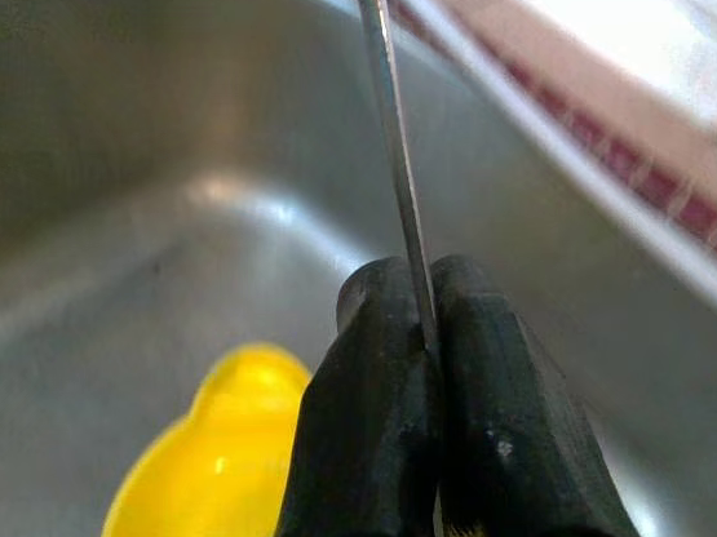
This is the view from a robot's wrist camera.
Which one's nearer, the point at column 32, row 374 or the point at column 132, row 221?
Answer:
The point at column 32, row 374
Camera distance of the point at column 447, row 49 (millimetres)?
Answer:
About 216 mm
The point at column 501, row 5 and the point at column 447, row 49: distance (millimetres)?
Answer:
About 82 mm
